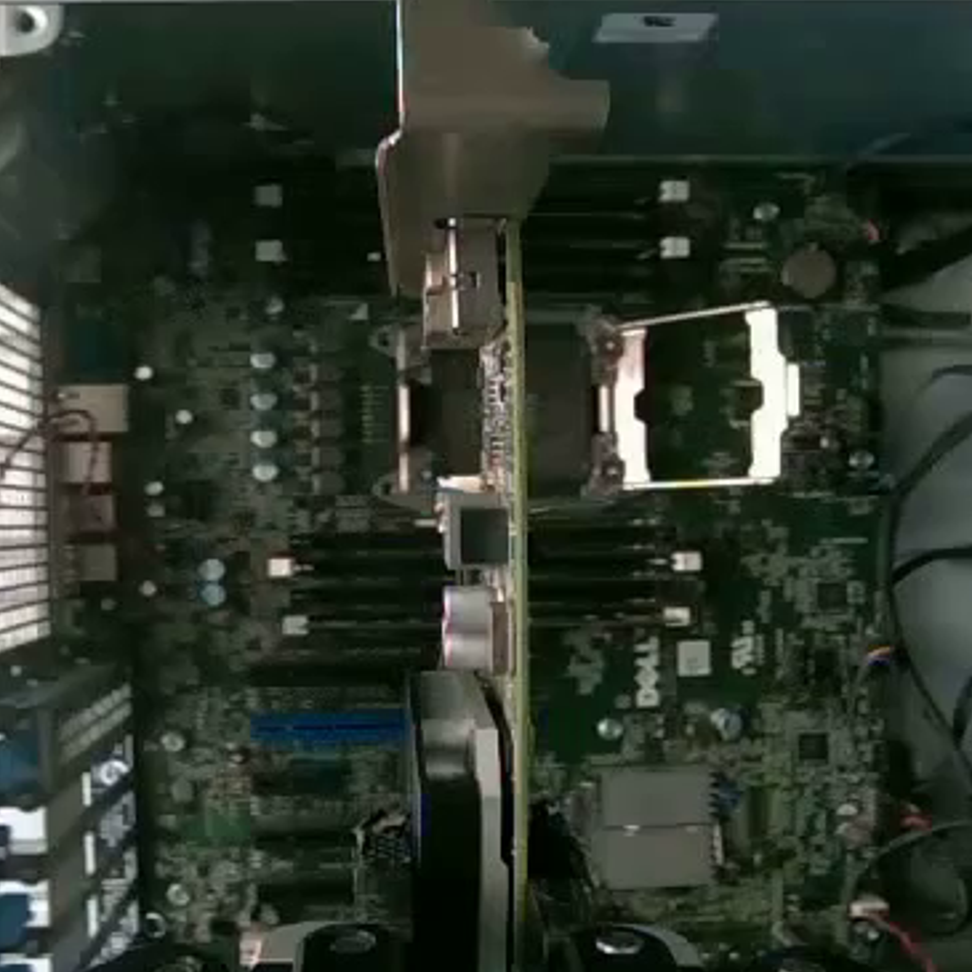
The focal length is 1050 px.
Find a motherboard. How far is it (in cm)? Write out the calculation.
Pixel: (701, 576)
Endpoints: (116, 545), (872, 553)
Span in pixels = √((872 − 116)² + (553 − 545)²) = 756 px
Physical span ≈ 28.4 cm
Depth = focal length × physical span ÷ span in pixels = 1050 × 28.4 ÷ 756 = 39.4 cm
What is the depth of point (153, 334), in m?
0.388
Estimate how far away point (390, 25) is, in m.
0.261
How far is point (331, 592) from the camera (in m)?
0.388
